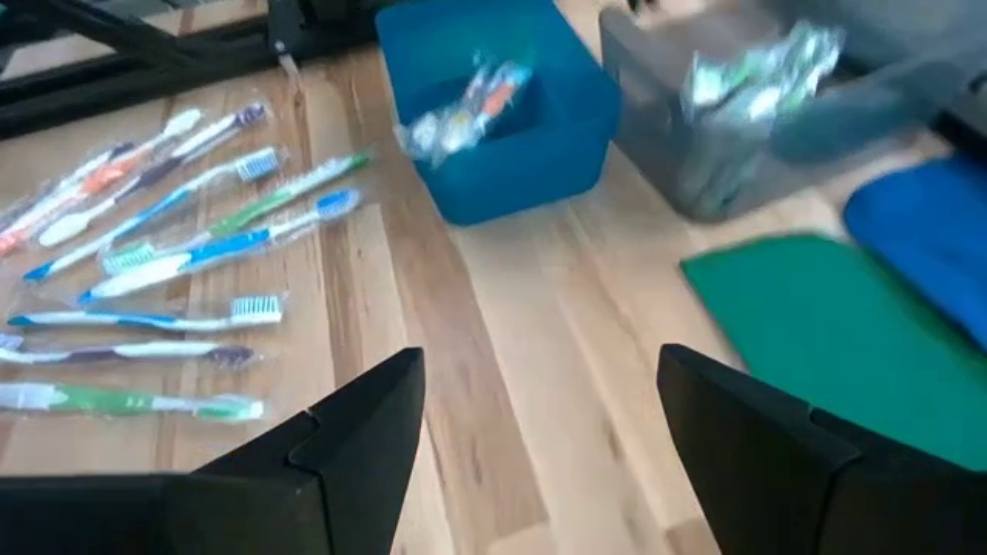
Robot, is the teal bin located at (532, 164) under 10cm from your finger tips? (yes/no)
no

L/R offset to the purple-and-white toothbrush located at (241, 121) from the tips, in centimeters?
23.0cm left

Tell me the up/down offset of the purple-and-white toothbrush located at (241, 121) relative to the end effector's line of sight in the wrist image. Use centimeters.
3.2cm up

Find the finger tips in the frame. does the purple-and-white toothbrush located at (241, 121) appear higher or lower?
higher

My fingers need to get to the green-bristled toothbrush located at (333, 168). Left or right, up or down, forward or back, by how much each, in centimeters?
13.7cm left, 0.1cm up, 27.7cm forward

